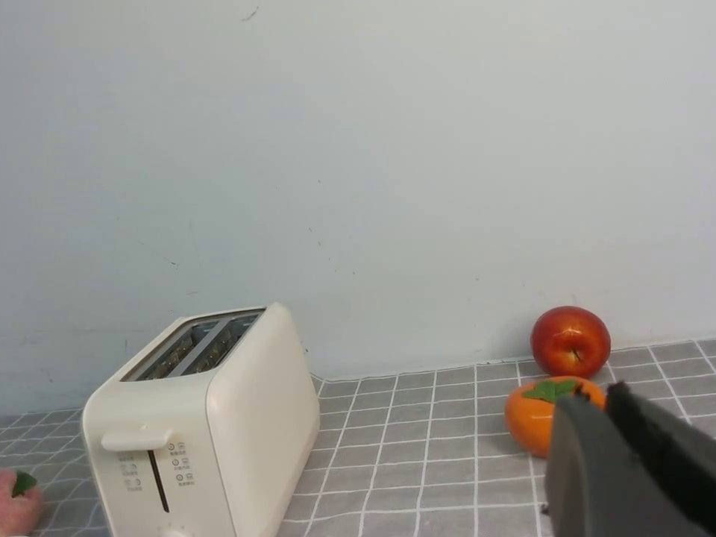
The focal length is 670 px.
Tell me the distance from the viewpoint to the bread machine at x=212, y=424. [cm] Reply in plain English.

The depth is 50.2 centimetres.

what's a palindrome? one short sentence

A palindrome is a word or phrase that reads the same forwards and backwards, like "level".

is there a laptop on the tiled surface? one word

No

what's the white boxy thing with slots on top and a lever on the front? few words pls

A white toaster

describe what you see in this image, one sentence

A white toaster sits on a grey tiled surface against a plain pale wall, with a red apple and an orange persimmon-like fruit to the right, a pinkish item at the left edge, and a blurry dark gripper in the lower right.

